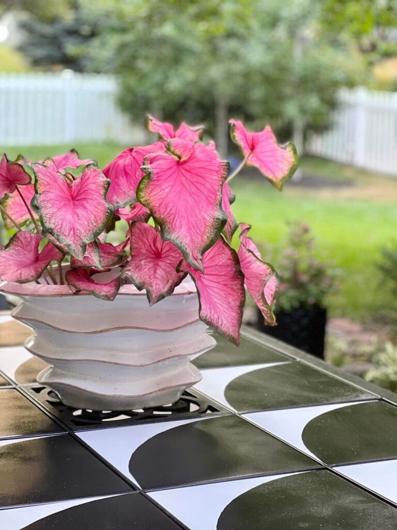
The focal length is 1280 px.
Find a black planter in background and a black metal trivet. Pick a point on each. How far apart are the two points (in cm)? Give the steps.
Black planter in background: at (299, 328), depth: about 410.6 cm
Black metal trivet: at (125, 416), depth: about 183.3 cm
Offset in the image plane: about 43.0 cm
Depth offset = 410.6 - 183.3 = 227.3 cm
Distance = sqrt(offset in the image plane^2 + depth offset^2) = sqrt(43.0^2 + 227.3^2) = 231.3 cm
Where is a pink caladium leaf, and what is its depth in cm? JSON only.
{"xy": [185, 196], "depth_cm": 164.0}
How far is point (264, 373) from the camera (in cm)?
207.5
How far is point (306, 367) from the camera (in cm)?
212.3
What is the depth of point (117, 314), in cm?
176.5
